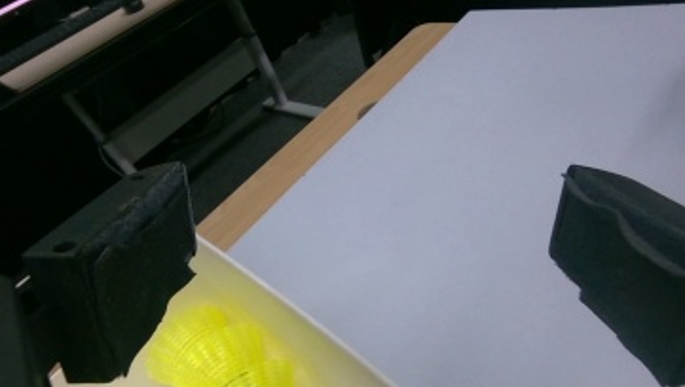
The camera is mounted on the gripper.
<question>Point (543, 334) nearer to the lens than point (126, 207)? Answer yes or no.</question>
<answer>no</answer>
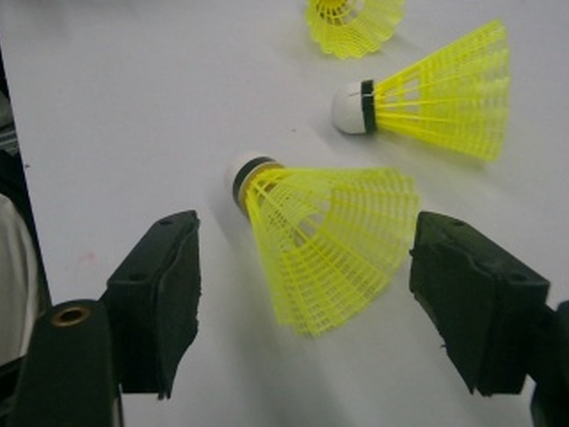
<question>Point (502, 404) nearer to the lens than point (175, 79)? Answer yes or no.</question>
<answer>yes</answer>
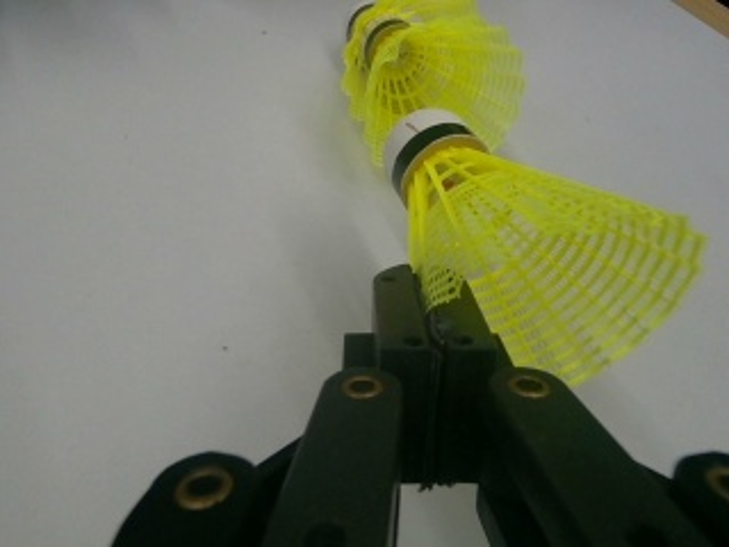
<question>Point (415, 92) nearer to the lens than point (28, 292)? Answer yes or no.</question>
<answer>no</answer>
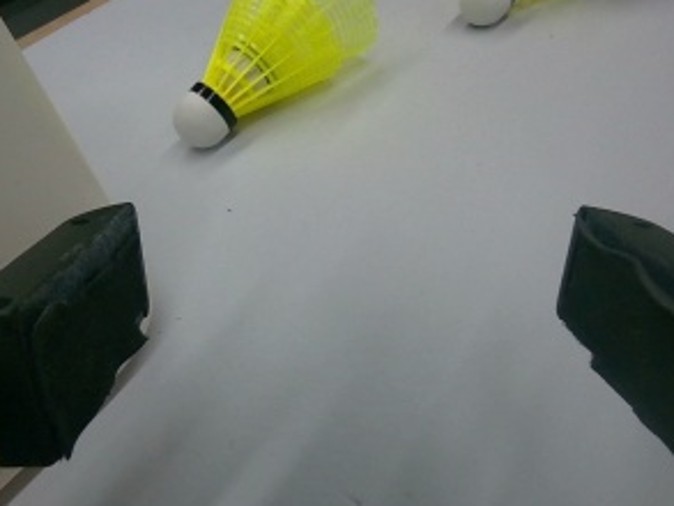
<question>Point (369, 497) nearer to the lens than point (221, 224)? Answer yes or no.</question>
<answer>yes</answer>
